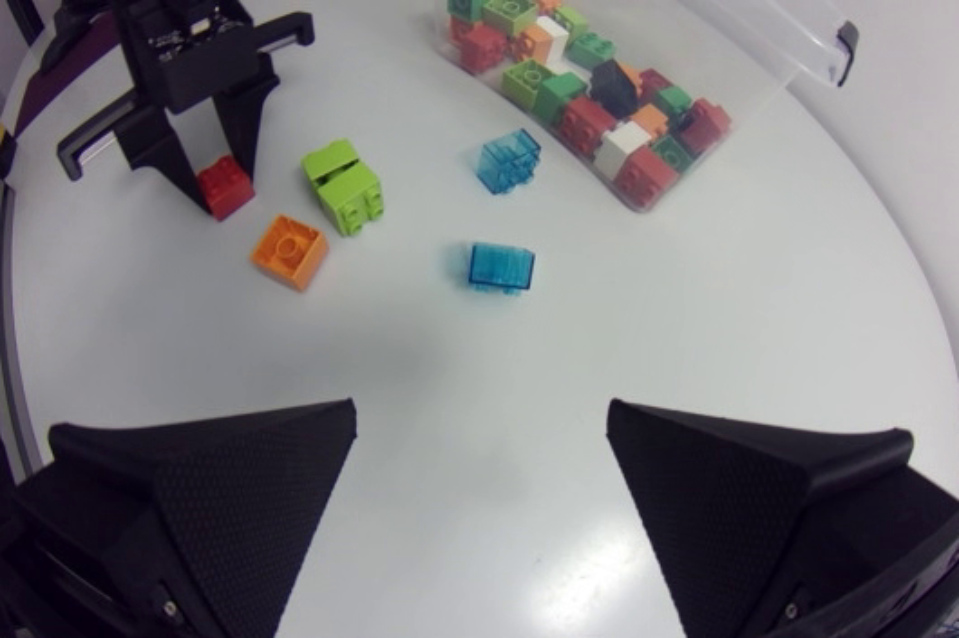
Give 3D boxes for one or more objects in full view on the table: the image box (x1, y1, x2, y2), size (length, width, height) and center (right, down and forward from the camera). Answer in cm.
1. lime green toy block: [318, 163, 384, 237], [3.3, 2.5, 3.1], [-7.3, -6.5, 22.3] cm
2. blue translucent toy block: [478, 128, 541, 195], [3.2, 2.4, 3.1], [1.7, -9.4, 24.3] cm

